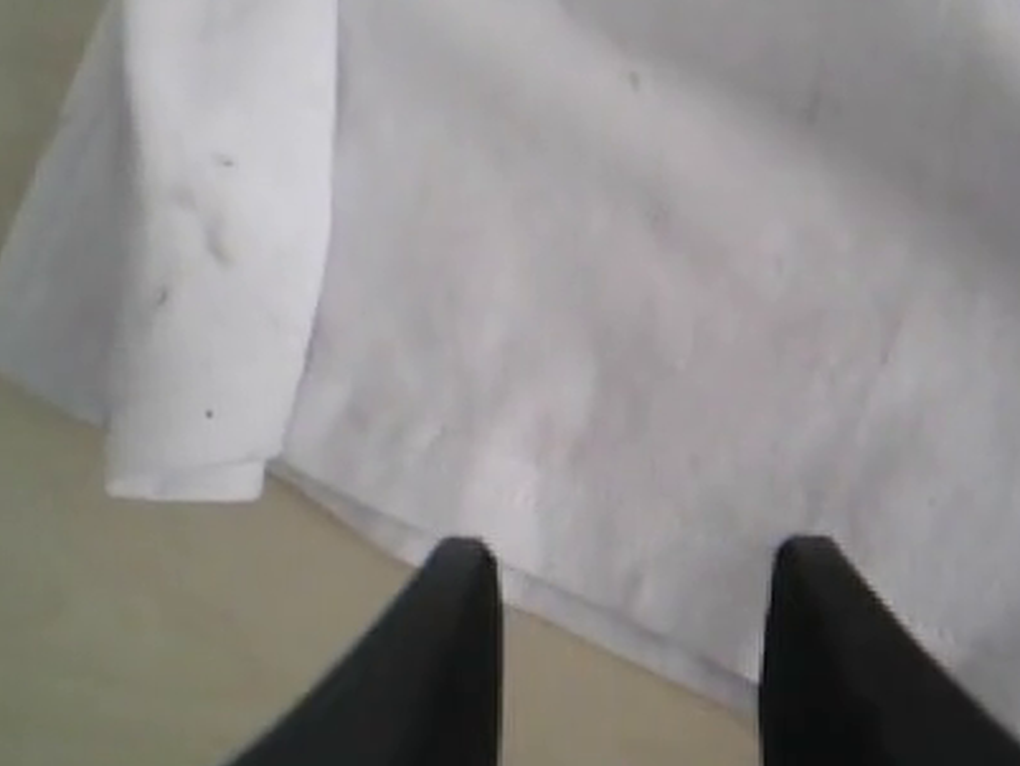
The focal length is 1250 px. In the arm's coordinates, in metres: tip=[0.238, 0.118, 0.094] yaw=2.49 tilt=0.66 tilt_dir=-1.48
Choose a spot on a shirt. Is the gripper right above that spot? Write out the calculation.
Shirt: pixel (846, 244)
Spot straight below the gripper: (901, 555)
Offset right in the image ≈ -0.010 m
Offset up in the image ≈ 0.054 m
Image right, in the arm's axes = (cos(yaw), sin(yaw)) = (cos(2.49), sin(2.49)) = (-0.795, 0.606)
Image up, in the arm's axes = (-sin(yaw), cos(yaw)) = (-0.606, -0.795)
Move = offset right · image right + offset up · image up = -0.010 · (-0.795, 0.606) + 0.054 · (-0.606, -0.795) = (-0.025, -0.049) m
Goal = tip + move = (0.238, 0.118) + (-0.025, -0.049) = (0.213, 0.069) m
Distance to move = √((-0.025)² + (-0.049)²) = 0.055 m
Lined up (within 0.02 m)? 0.055 ≥ 0.02, so no
